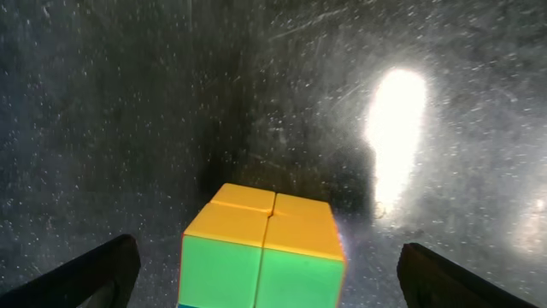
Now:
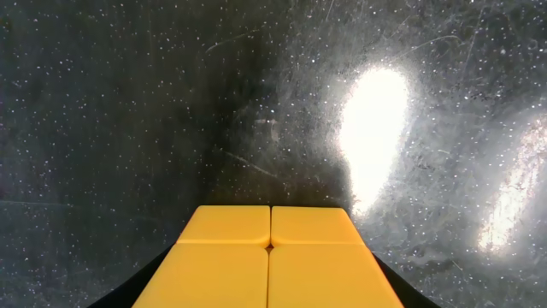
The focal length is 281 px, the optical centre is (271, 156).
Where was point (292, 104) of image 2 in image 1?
[294, 116]
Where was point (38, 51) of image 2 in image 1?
[120, 89]
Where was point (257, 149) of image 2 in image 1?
[270, 149]
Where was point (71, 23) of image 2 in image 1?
[141, 69]
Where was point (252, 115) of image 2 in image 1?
[266, 125]
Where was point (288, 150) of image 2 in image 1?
[292, 149]
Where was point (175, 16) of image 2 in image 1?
[210, 60]
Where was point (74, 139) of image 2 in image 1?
[143, 147]
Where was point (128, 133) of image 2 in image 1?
[179, 141]
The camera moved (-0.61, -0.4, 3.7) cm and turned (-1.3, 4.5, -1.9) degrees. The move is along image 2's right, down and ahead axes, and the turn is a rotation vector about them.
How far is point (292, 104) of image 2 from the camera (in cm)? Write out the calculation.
Match in image 1: (294, 116)
Lens distortion: small
Without the rotation = (294, 116) rotated by (1.3, -4.5, 1.9) degrees = (273, 110)
Shift in x = 273 − 292 = -19 px
Pixels from centre = 273 − 271 = 2 px
Depth = (focal length × move right − pixels from centre × move ahead) / shift = (281 × (-0.61) − 2 × 3.7) / (-19) = (-171.41 − 7.4) / (-19) = -178.81 / (-19) = 9.4 cm
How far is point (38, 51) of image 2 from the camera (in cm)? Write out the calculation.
Match in image 1: (120, 89)
Lens distortion: small
Without the rotation = (120, 89) rotated by (1.3, -4.5, 1.9) degrees = (92, 73)
Shift in x = 92 − 38 = 54 px
Pixels from centre = 92 − 271 = -179 px
Depth = (focal length × move right − pixels from centre × move ahead) / shift = (281 × (-0.61) − (-179) × 3.7) / 54 = (-171.41 − (-662.3)) / 54 = 490.89 / 54 = 9.1 cm
